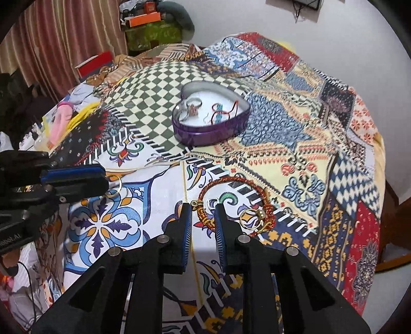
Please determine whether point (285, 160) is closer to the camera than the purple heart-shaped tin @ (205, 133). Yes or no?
Yes
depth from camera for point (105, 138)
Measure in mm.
179 millimetres
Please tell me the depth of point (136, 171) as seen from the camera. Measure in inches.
6.1 inches
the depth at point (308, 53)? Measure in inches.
29.9 inches
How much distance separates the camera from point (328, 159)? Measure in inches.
6.3 inches
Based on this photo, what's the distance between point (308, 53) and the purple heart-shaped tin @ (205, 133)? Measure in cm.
132.8 centimetres
